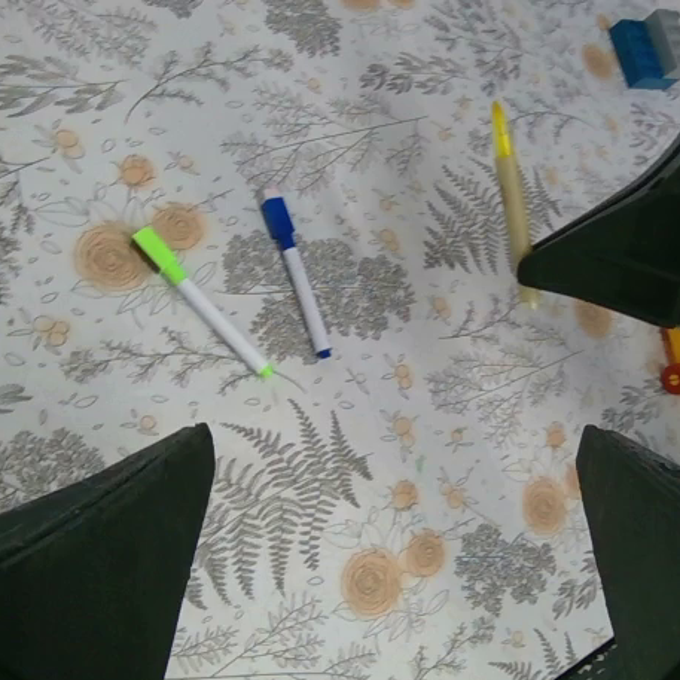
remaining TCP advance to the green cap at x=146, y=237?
Roughly 19.5 cm.
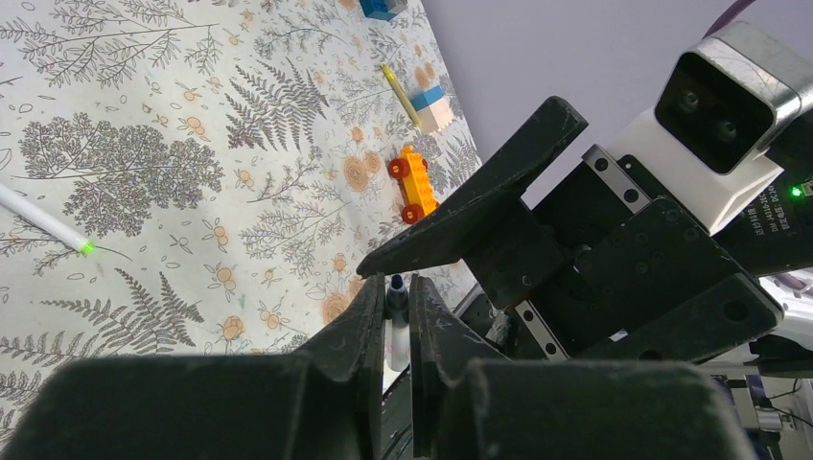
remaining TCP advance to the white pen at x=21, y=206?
Roughly 8.6 cm.
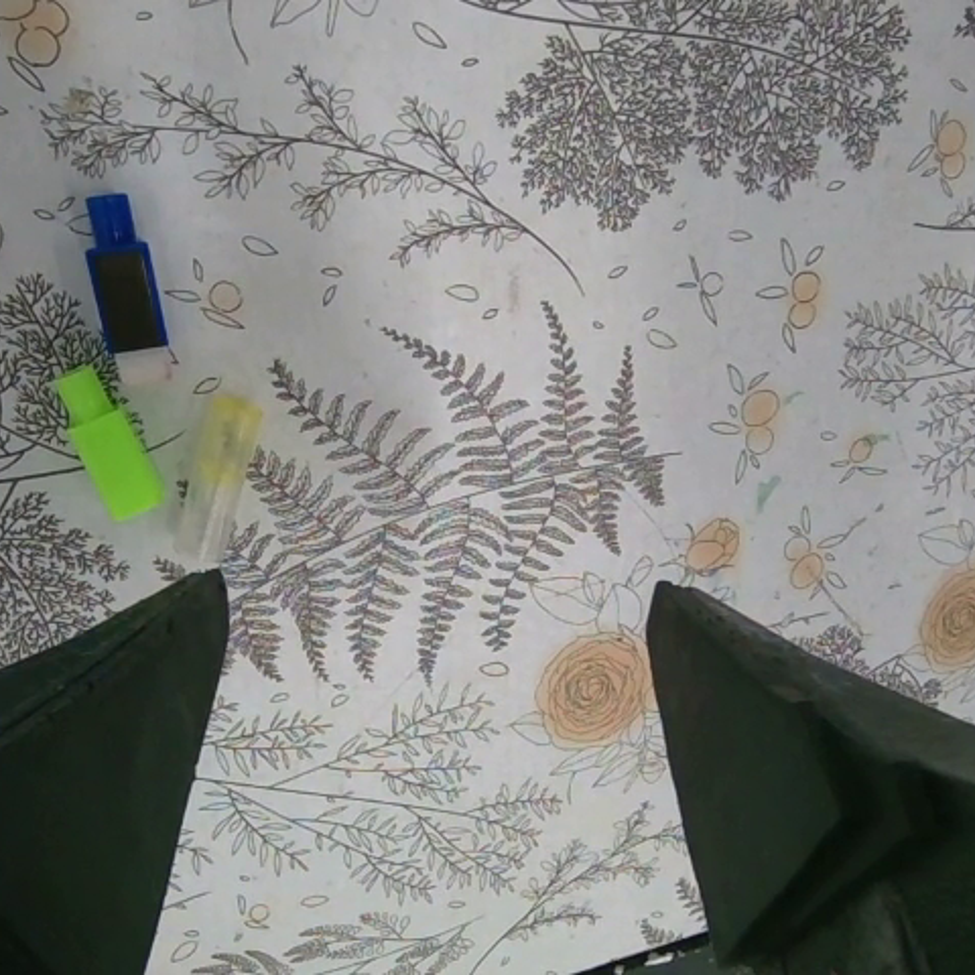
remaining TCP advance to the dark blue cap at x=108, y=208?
Roughly 8.5 cm.
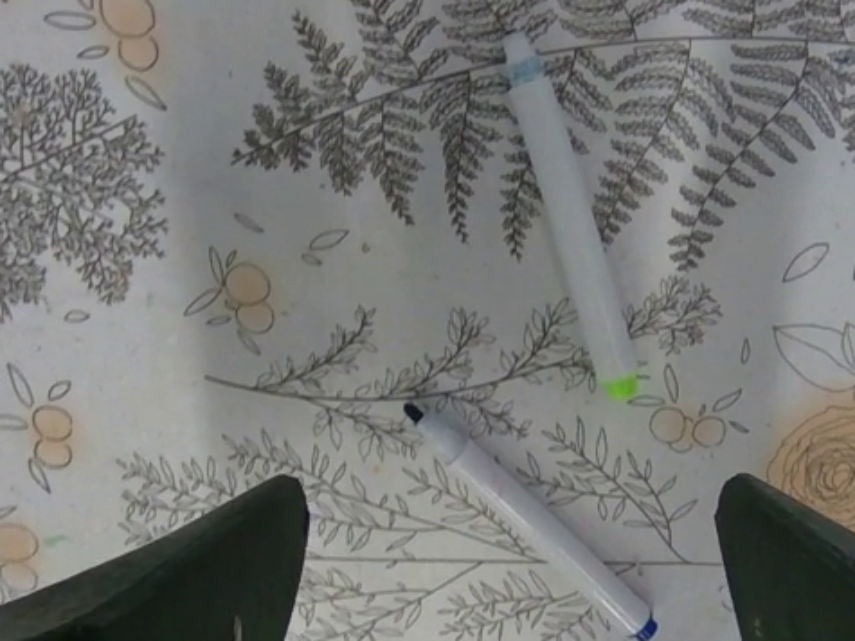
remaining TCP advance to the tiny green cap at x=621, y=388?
Roughly 3.7 cm.
